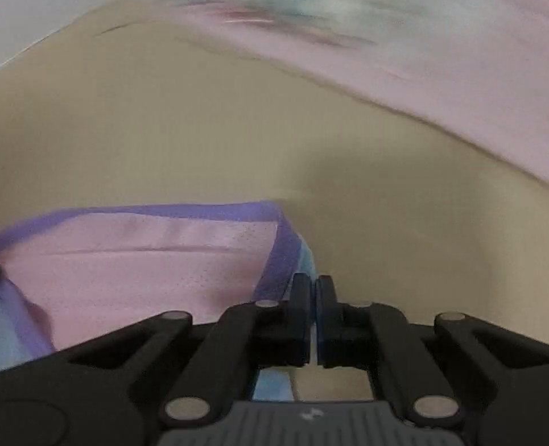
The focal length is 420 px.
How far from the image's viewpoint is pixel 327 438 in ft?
0.17

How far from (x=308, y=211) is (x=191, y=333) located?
0.436 feet

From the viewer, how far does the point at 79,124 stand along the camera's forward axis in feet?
0.86

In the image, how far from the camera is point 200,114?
26.2 centimetres

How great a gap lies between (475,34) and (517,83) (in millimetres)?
43

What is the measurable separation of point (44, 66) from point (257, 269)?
277mm

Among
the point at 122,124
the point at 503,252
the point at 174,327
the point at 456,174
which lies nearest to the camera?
the point at 174,327

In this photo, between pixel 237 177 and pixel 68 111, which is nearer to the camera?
pixel 237 177

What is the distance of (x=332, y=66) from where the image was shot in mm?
266

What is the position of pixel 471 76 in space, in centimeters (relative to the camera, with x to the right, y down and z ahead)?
(12.3, -9.1, 23.4)

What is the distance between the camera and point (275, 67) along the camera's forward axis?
286mm

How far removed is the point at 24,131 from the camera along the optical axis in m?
0.27

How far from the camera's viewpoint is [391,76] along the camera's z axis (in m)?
0.25

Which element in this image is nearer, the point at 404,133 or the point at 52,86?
the point at 404,133

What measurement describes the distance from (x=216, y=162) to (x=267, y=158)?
29mm

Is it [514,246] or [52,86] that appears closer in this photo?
[514,246]

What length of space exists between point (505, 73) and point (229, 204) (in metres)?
0.19

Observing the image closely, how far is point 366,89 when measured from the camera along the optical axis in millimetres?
255

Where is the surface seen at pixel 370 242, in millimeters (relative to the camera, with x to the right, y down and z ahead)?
(47, 10, 204)

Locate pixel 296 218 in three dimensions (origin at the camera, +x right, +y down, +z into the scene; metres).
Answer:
(0.011, -0.002, 0.214)

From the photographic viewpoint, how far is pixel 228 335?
0.282 ft

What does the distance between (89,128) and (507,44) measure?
293 mm

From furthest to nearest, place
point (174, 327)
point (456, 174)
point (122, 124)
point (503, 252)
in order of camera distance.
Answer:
point (122, 124)
point (456, 174)
point (503, 252)
point (174, 327)
